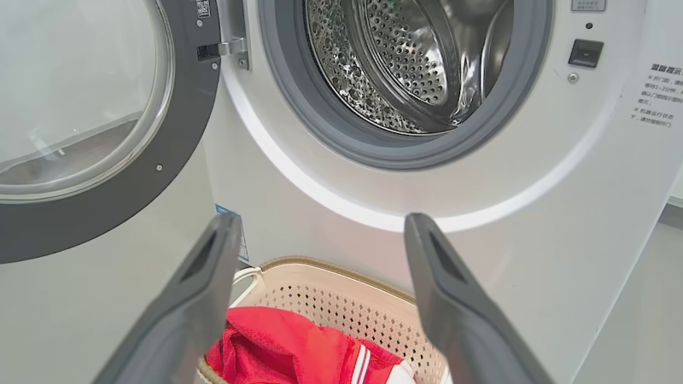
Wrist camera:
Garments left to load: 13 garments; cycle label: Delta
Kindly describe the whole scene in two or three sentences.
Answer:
A white front-loading washing machine stands with its round door swung open to the left, revealing a perforated metal drum. Below the opening is a cream basket holding red fabric with white stripes. Two dark grey gripper fingers extend into the view from the bottom edge.
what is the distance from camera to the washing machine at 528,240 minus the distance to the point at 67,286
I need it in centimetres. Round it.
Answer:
-27 centimetres
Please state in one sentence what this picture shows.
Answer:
The picture shows an open front-loading washing machine with a laundry basket in front of it, viewed from between two gripper fingers.
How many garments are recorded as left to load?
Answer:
There are 13 garments recorded as left to load.
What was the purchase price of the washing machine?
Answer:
The photo cannot show that.
